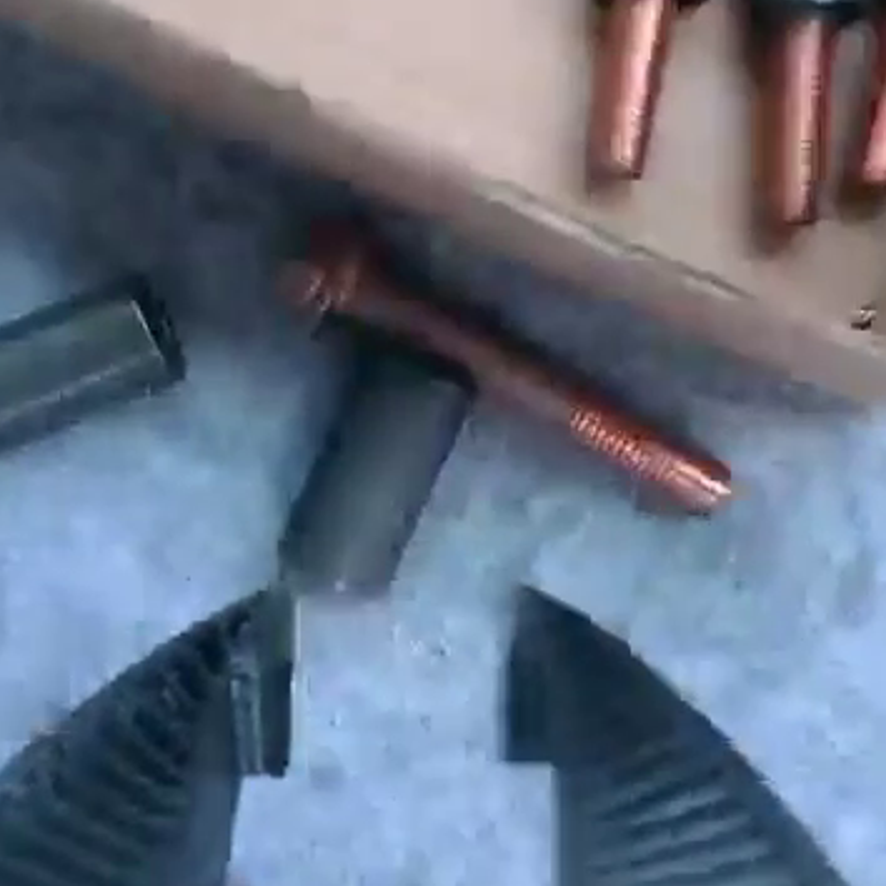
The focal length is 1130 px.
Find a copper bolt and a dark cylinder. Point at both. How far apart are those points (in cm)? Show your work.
Copper bolt: at (339, 281), depth ≈ 17.6 cm
Dark cylinder: at (93, 351), depth ≈ 17.4 cm
Gap in the image plane ≈ 3.9 cm
Depth gap = 17.6 - 17.4 = 0.2 cm
Total distance = sqrt(gap in the image plane^2 + depth gap^2) = sqrt(3.9^2 + 0.2^2) = 3.9 cm
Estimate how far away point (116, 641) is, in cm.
18.5
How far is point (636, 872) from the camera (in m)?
0.084
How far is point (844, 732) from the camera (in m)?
0.176
